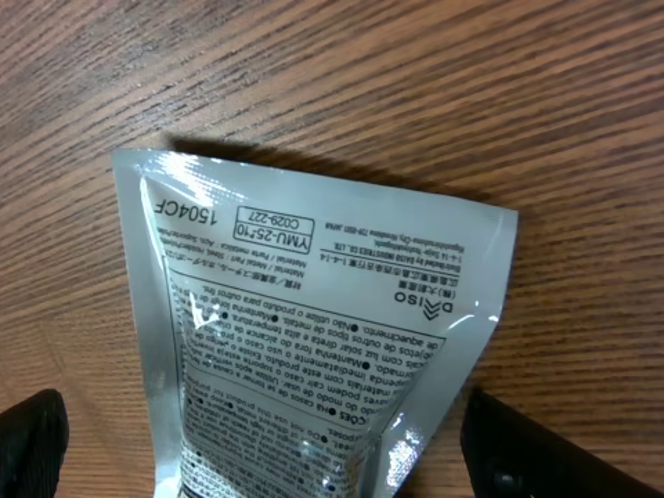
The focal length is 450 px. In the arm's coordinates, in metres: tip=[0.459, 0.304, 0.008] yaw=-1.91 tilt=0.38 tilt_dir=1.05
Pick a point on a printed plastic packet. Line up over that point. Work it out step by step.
Printed plastic packet: at (317, 282)
Going straight down, the gripper lands at: (264, 412)
Gap right in the image: about 0.010 m
Gap up in the image: about 0.030 m
Image right, in the arm's axes = (cos(yaw), sin(yaw)) = (cos(-1.91), sin(-1.91)) = (-0.333, -0.943)
Image up, in the arm's axes = (-sin(yaw), cos(yaw)) = (0.943, -0.333)
Move = gap right * image right + gap up * image up = 0.010 * (-0.333, -0.943) + 0.030 * (0.943, -0.333) = (0.025, -0.019) m
Goal = tip + move = (0.459, 0.304) + (0.025, -0.019) = (0.484, 0.285) m
Distance to move = sqrt(0.025^2 + (-0.019)^2) = 0.031 m
Lined up to begin with (within 0.02 m)? 0.031 >= 0.02, so no
